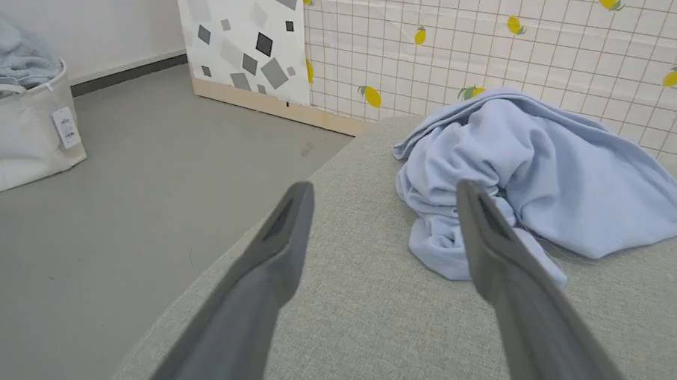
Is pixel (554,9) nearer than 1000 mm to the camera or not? yes
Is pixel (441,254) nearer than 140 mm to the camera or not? no
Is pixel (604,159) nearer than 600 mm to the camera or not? yes
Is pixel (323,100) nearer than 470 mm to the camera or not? no
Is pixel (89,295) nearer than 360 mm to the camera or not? no
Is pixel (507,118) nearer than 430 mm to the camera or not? yes
